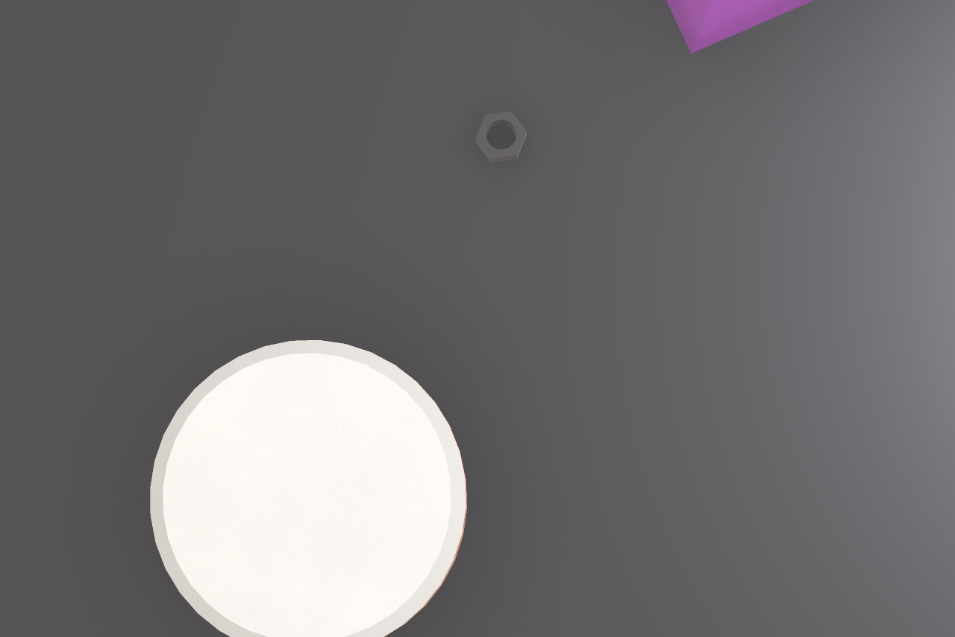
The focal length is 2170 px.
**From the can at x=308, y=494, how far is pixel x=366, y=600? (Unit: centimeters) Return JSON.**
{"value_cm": 3.2}

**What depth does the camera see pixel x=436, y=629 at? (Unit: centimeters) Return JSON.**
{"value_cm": 60.9}

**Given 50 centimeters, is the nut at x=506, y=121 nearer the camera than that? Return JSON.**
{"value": false}

